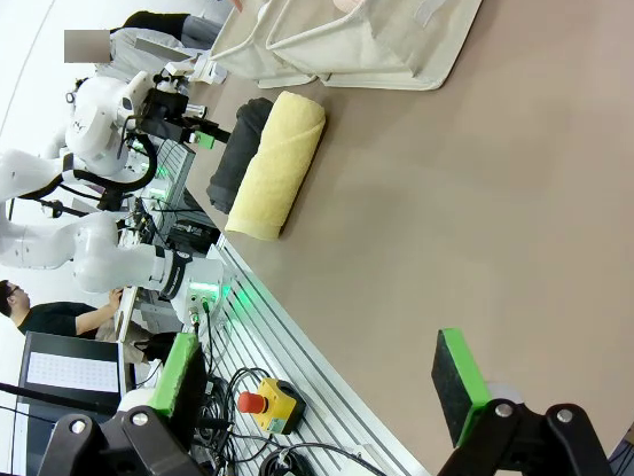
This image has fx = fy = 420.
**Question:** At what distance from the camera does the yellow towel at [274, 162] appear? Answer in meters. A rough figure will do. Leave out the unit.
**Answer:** 0.57

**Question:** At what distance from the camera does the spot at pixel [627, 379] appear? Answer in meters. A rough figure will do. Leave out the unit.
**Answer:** 0.20

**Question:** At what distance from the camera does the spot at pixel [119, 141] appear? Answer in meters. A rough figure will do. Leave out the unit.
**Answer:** 0.72

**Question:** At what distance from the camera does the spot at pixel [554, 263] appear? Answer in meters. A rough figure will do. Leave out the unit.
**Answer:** 0.27

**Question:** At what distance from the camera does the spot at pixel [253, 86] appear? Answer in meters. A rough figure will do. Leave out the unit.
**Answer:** 0.93

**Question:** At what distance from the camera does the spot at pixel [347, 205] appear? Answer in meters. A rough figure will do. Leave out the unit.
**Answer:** 0.50

